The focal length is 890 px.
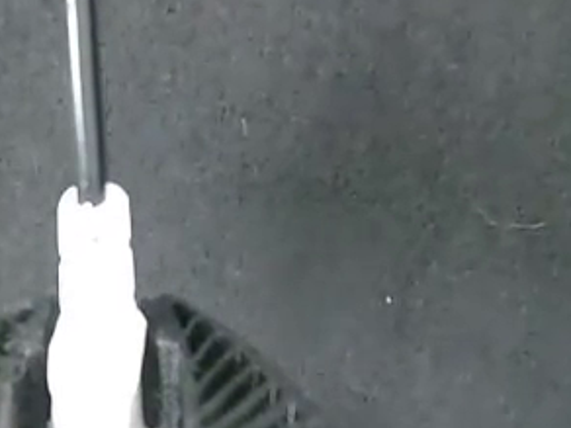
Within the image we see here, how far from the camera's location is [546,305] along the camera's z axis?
0.592 ft

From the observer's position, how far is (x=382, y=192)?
0.173 metres

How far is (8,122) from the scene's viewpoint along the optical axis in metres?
0.161

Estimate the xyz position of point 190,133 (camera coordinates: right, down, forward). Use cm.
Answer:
(-1.8, -1.5, 16.6)

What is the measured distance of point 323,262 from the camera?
17.3 centimetres

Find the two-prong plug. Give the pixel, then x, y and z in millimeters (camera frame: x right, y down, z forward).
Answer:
[94, 407], at (-25, 25, 114)

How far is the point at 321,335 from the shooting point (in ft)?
0.573

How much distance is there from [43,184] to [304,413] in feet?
0.267

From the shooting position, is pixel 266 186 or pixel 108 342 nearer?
pixel 108 342

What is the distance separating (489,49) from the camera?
0.568 feet

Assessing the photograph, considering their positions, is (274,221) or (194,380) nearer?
(194,380)

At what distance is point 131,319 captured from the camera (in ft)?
0.387

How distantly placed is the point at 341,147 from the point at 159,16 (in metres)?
0.042

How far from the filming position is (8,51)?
159 mm

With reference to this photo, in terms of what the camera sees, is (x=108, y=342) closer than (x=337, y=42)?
Yes

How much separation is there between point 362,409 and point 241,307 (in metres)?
0.031

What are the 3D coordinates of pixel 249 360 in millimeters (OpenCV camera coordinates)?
(-5, 19, 113)
